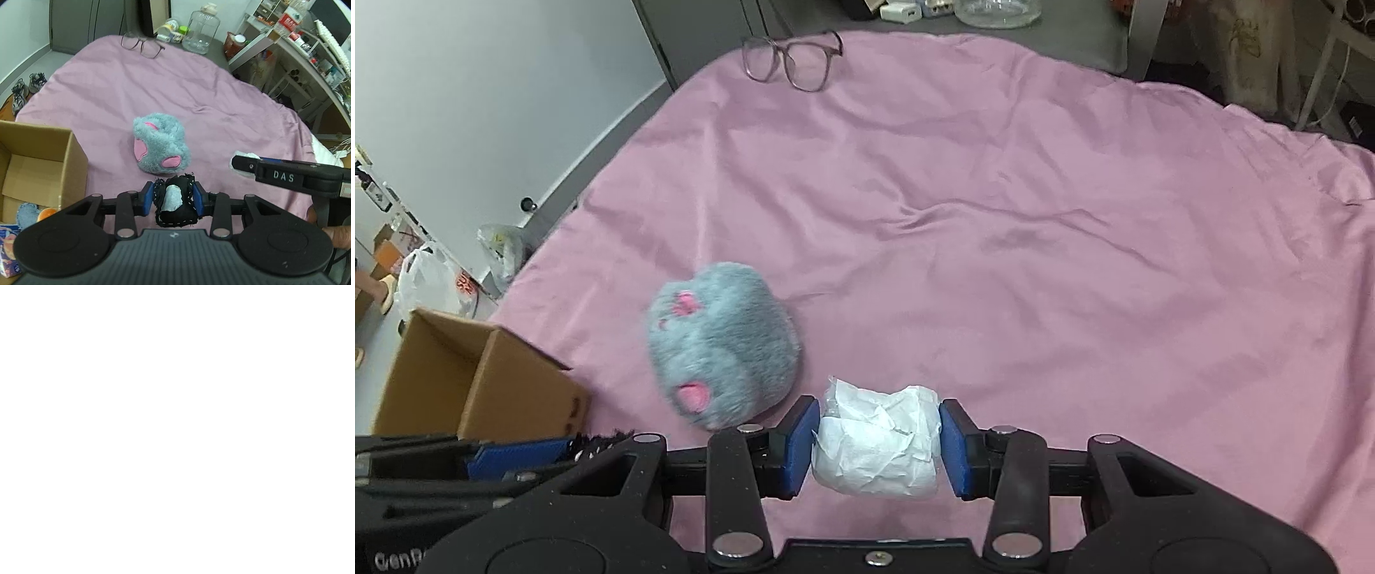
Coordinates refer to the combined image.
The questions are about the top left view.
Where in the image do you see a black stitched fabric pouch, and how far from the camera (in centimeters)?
(176, 206), 12.8 centimeters

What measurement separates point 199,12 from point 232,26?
38.3cm

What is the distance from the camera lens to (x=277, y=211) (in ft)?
0.233

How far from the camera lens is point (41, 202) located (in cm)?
16.1

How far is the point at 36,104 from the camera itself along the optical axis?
0.228 meters

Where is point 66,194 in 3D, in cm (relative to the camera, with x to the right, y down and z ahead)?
(-9.7, 4.4, 11.9)

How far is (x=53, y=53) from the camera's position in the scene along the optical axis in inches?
37.16

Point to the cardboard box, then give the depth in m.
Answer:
(44, 162), 0.188 m

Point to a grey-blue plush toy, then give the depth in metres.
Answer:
[161, 144], 0.206 metres

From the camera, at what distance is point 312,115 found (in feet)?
3.155

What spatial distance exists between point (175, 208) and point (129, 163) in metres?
0.136

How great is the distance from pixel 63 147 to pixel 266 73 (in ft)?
3.073

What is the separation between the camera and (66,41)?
35.70 inches

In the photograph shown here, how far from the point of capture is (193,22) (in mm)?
505

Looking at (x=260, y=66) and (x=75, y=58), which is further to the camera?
(x=260, y=66)

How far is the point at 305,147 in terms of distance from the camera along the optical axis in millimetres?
436

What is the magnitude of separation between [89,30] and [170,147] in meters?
1.214

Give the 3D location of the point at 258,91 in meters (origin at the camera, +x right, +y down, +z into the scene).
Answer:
(0.287, -0.186, 0.481)

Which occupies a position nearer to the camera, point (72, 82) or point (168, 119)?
point (168, 119)

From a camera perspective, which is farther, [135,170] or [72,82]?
[72,82]
